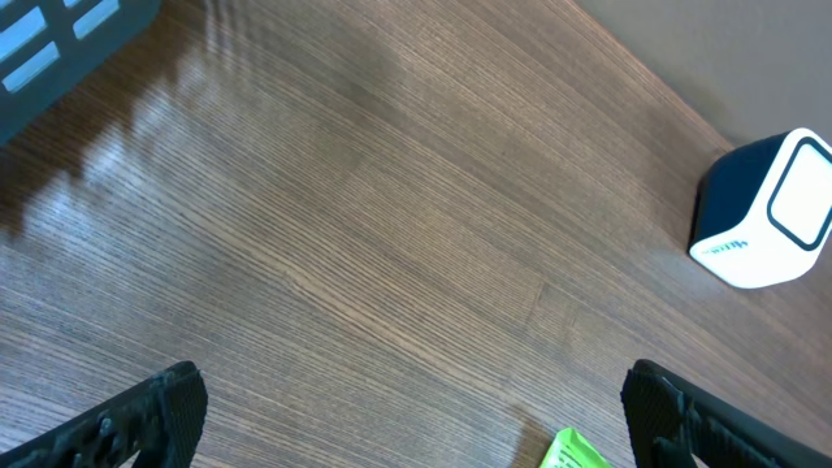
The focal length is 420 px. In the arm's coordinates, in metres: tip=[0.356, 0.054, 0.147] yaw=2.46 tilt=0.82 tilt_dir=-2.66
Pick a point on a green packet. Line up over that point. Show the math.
Green packet: at (564, 447)
Where the gripper would land: (303, 365)
Error right in the image: about 0.167 m
Error up in the image: about -0.051 m
Image right, in the arm's axes = (cos(yaw), sin(yaw)) = (cos(2.46), sin(2.46)) = (-0.777, 0.630)
Image up, in the arm's axes = (-sin(yaw), cos(yaw)) = (-0.630, -0.777)
Move = error right * image right + error up * image up = 0.167 * (-0.777, 0.630) + (-0.051) * (-0.630, -0.777) = (-0.098, 0.145) m
Target = tip + move = (0.356, 0.054) + (-0.098, 0.145) = (0.258, 0.199) m
Distance to move = sqrt((-0.098)^2 + 0.145^2) = 0.175 m
Lined up before the move (within 0.02 m)? 0.175 >= 0.02, so no
